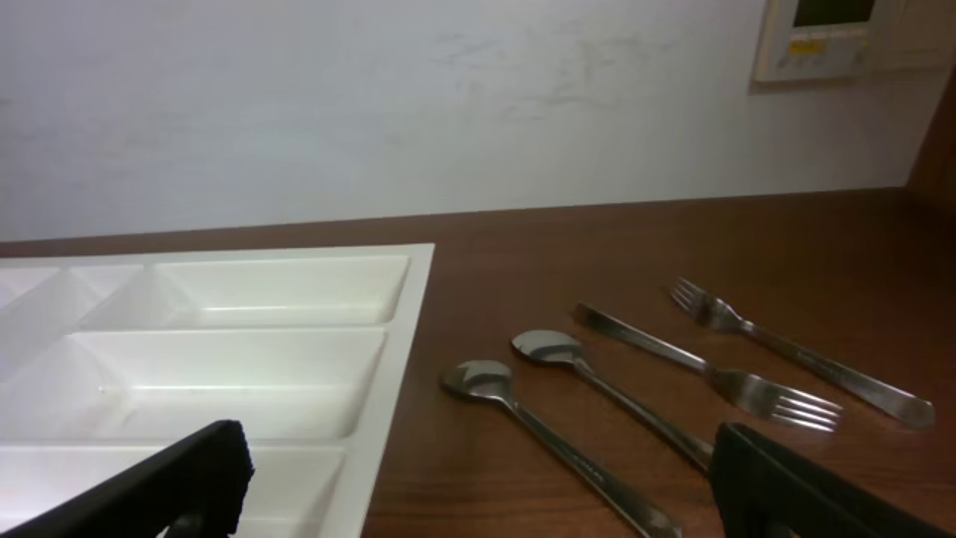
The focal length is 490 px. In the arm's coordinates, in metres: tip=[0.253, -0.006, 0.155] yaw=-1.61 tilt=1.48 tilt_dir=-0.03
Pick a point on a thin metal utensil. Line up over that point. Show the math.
Thin metal utensil: pixel (784, 405)
Spot straight below the gripper: below the image
Offset right in the image ≈ 0.192 m
Offset up in the image ≈ 0.164 m
Image right, in the arm's axes = (cos(yaw), sin(yaw)) = (cos(-1.61), sin(-1.61)) = (-0.039, -0.999)
Image up, in the arm's axes = (-sin(yaw), cos(yaw)) = (0.999, -0.039)
Move = offset right × image right + offset up × image up = 0.192 × (-0.039, -0.999) + 0.164 × (0.999, -0.039) = (0.156, -0.198) m
Goal = tip + move = (0.253, -0.006) + (0.156, -0.198) = (0.409, -0.204) m
Length of the move = √(0.156² + (-0.198)²) = 0.252 m
Lined up before the move (within 0.02 m)? 0.252 ≥ 0.02, so no
